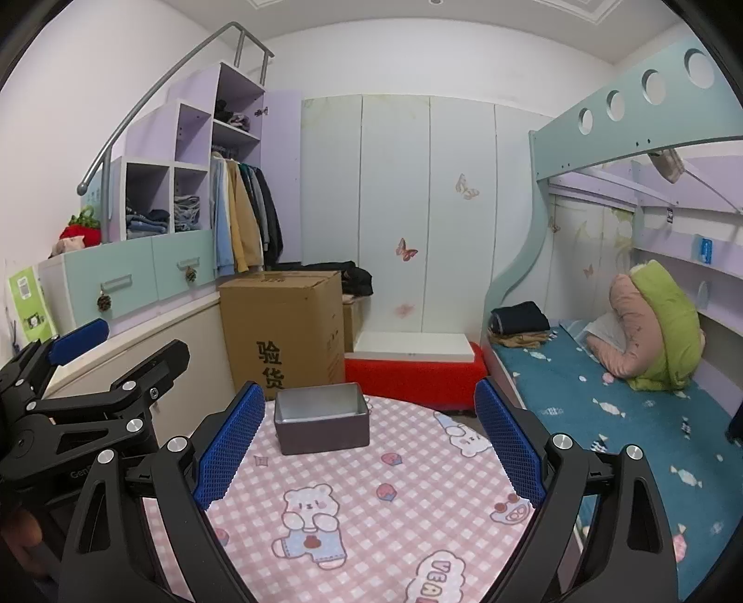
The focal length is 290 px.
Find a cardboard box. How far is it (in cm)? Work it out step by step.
Position in the image: (354, 311)
Edges: (346, 351), (356, 298)
Span in the image = sqrt((356 - 346)**2 + (351 - 298)**2) = 54 px
Actual span ~ 28.5 cm
Depth = focal length * actual span / span in the image = 290 * 28.5 / 54 = 153.1 cm
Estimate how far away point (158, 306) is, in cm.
86.9
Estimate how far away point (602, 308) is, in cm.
148.1
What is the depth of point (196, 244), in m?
1.043
